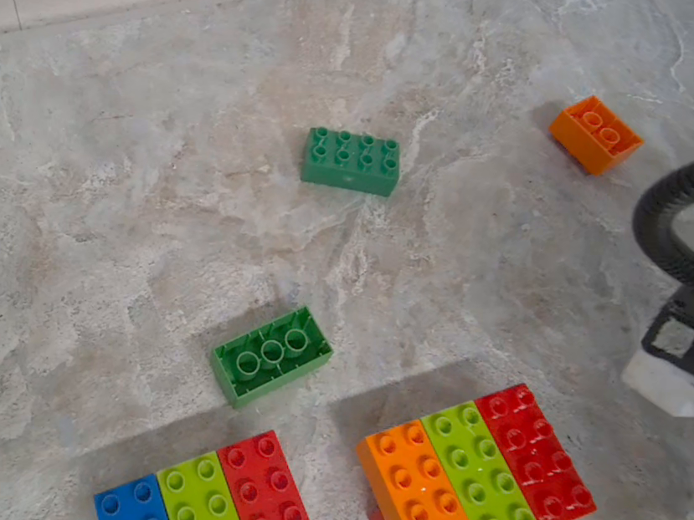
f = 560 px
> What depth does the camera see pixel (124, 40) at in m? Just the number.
0.427
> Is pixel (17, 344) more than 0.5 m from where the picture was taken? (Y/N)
N.
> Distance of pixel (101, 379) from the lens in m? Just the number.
0.301
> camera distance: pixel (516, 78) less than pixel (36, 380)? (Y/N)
N.
